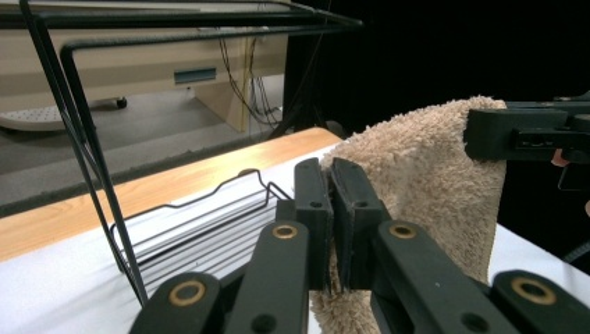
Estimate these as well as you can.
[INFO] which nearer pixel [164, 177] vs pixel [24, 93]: pixel [164, 177]
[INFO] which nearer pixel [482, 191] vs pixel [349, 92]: pixel [482, 191]
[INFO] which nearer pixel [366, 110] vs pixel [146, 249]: pixel [146, 249]
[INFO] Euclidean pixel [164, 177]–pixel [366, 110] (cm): 120.8
